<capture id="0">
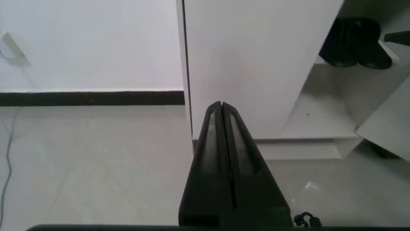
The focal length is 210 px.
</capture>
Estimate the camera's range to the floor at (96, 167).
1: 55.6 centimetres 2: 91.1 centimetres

1

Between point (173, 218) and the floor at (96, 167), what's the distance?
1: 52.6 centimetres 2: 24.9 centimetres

2

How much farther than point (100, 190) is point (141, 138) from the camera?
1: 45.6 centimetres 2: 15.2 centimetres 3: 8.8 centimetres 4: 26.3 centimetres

3

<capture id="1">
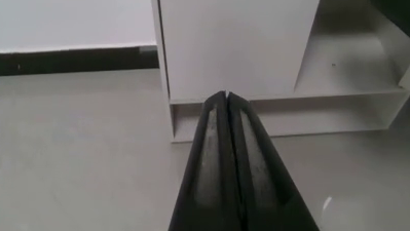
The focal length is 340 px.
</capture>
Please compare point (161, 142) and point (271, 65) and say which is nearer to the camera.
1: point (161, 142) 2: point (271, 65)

2

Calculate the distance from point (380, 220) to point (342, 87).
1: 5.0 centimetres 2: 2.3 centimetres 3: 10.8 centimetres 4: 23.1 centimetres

4

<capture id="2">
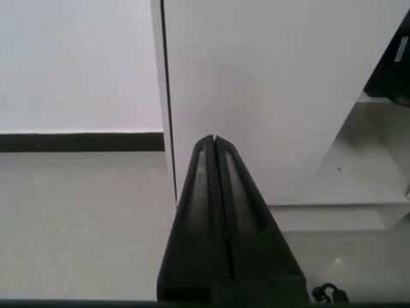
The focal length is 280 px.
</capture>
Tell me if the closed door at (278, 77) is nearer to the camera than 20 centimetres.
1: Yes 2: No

2

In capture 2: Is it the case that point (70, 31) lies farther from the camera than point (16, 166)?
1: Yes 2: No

2

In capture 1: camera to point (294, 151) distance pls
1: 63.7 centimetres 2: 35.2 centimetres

1

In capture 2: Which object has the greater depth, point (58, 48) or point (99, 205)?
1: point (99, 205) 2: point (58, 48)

1

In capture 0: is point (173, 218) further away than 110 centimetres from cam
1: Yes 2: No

2

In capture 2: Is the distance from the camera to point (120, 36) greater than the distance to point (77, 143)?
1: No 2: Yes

1

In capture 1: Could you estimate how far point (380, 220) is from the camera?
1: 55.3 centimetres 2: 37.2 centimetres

1

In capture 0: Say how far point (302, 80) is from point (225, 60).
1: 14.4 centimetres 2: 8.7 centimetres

1

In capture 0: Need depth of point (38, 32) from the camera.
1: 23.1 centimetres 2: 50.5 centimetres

2

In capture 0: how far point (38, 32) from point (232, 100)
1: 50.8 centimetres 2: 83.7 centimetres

1

